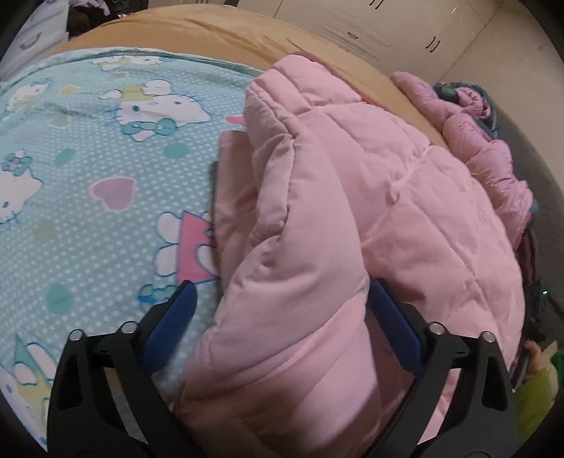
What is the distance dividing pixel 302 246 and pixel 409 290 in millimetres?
65

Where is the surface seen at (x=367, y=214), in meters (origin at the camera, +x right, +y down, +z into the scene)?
(0.042, -0.005, 0.100)

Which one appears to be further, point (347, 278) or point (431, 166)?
point (431, 166)

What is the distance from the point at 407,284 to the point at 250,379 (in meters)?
0.083

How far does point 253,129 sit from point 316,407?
135mm

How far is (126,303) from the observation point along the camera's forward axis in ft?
0.298

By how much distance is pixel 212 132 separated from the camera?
17.7cm

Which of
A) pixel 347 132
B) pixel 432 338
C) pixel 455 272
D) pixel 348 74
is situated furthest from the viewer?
pixel 348 74

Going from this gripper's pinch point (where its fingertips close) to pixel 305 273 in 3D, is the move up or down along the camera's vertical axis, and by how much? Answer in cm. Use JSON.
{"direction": "up", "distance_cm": 1.8}

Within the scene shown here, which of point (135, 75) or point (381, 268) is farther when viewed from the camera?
point (135, 75)

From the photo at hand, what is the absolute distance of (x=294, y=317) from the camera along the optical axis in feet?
0.229

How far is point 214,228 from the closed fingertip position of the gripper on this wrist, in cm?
5.5

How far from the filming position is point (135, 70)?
176 mm

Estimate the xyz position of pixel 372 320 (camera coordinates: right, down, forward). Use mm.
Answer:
(46, 48, 95)

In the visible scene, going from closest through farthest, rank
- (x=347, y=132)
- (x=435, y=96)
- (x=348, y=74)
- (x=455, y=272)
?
(x=455, y=272) < (x=347, y=132) < (x=348, y=74) < (x=435, y=96)

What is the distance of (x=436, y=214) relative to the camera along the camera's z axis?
99 millimetres

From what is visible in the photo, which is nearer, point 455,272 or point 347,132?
point 455,272

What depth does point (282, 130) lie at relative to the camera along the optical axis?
0.295ft

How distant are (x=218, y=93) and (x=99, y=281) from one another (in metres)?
0.220

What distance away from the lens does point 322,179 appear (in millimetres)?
81

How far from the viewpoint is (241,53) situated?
12.05 inches

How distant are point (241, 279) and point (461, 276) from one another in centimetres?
10.6

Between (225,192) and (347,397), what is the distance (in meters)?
0.135

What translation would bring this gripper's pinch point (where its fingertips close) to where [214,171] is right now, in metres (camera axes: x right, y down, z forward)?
(-0.051, -0.076, 0.029)

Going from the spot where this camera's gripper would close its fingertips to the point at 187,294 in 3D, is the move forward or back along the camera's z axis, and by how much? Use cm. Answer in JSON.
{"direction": "back", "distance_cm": 3.3}

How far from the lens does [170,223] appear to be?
0.413 feet

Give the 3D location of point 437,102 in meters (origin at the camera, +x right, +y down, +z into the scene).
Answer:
(0.909, -0.712, 0.871)
